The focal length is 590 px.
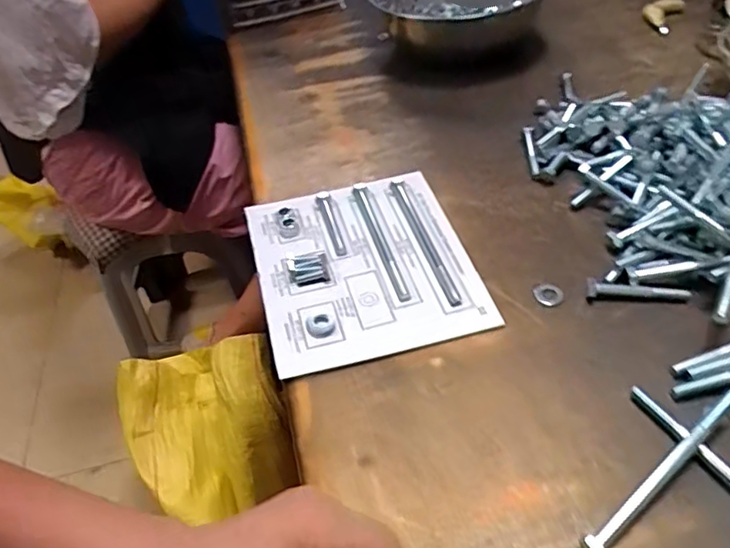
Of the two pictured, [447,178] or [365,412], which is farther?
[447,178]

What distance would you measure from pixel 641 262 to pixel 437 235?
0.182m

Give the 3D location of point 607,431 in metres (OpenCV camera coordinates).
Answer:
(0.170, 0.111, 0.414)

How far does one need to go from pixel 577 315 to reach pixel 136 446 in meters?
0.764

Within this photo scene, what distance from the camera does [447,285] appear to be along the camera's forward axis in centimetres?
51.5

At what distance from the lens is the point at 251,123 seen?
0.798 meters

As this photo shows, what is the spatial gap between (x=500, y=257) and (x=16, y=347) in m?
1.387

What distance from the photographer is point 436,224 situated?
23.18 inches

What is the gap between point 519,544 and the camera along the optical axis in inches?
14.41

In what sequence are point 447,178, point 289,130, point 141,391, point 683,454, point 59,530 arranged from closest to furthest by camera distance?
point 59,530, point 683,454, point 447,178, point 289,130, point 141,391

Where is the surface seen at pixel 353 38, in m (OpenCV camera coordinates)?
(-0.018, -0.391, 0.976)

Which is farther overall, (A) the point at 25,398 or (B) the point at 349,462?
(A) the point at 25,398

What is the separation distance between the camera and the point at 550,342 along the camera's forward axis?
1.570 feet

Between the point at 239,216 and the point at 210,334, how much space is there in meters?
0.269

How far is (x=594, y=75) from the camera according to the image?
2.546ft

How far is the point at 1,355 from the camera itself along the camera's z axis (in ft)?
4.924

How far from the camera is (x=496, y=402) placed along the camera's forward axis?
0.442 metres

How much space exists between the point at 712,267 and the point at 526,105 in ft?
1.123

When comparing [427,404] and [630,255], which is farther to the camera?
[630,255]

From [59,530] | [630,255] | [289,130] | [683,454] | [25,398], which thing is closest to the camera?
[59,530]

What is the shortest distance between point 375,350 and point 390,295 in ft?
0.198

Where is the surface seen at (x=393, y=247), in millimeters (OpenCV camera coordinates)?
(28, -25, 563)

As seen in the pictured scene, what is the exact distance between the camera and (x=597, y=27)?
876mm
